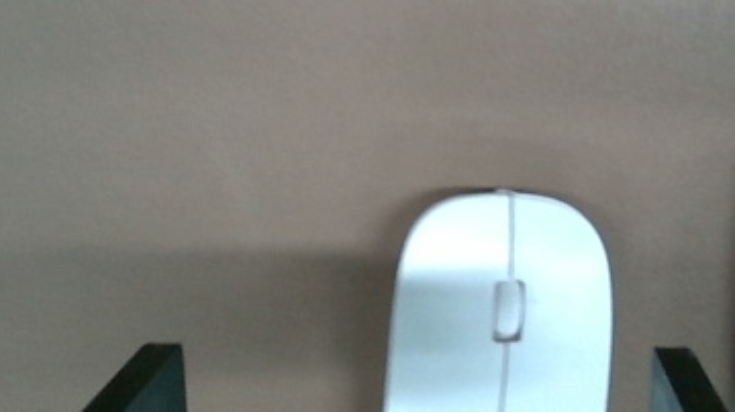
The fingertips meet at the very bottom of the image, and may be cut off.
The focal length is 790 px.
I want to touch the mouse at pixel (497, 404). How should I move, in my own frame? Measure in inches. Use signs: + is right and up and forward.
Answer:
(1, -1, 1)
